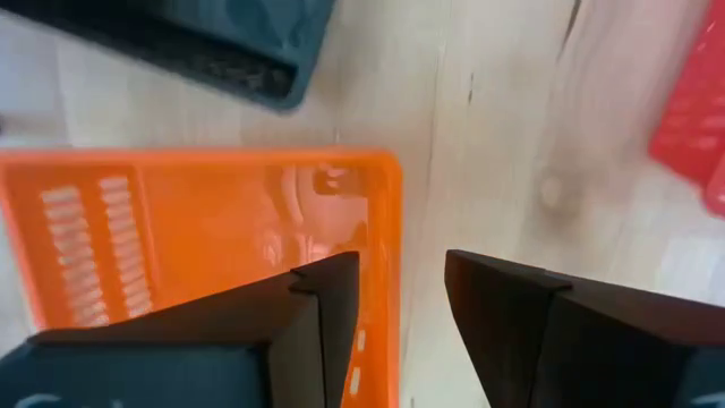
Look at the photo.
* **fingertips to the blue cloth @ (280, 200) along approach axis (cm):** Not in view.
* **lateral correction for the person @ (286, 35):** Not in this picture.
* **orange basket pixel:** (215, 226)
